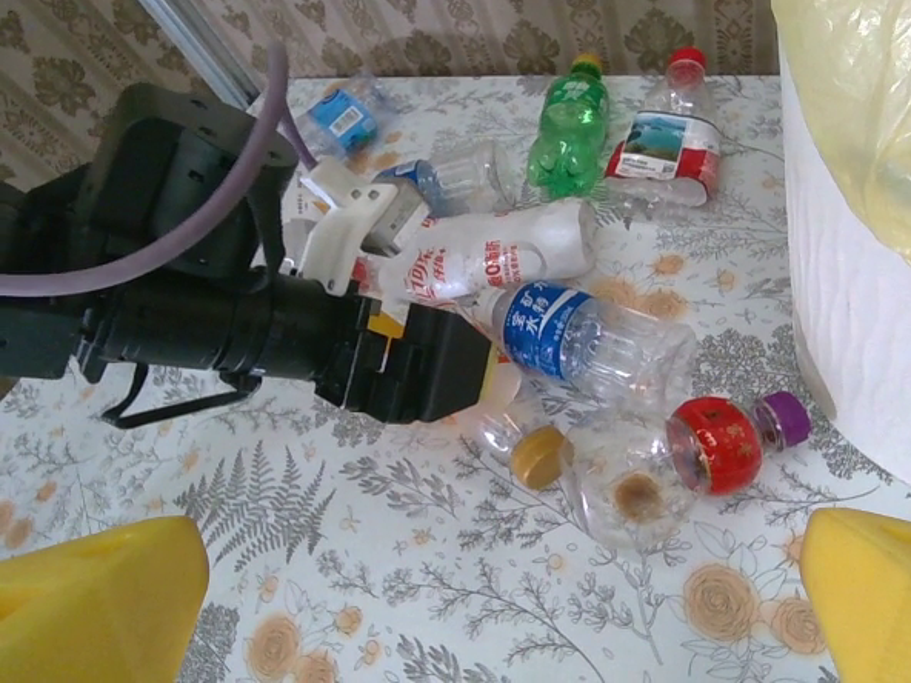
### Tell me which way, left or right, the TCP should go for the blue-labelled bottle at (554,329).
right

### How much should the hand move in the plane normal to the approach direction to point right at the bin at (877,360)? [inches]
right by 6.5 inches and down by 2.2 inches

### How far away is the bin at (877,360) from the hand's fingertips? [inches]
around 9.2 inches

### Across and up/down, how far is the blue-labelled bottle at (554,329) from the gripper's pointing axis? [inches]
right by 1.5 inches and down by 4.2 inches

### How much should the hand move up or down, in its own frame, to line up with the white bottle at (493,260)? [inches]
down by 3.7 inches

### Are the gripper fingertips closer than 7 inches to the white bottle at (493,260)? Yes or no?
no

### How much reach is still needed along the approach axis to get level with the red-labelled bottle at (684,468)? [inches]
around 8.3 inches

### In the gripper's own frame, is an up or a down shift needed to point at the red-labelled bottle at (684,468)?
down

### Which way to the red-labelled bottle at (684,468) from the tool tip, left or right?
right

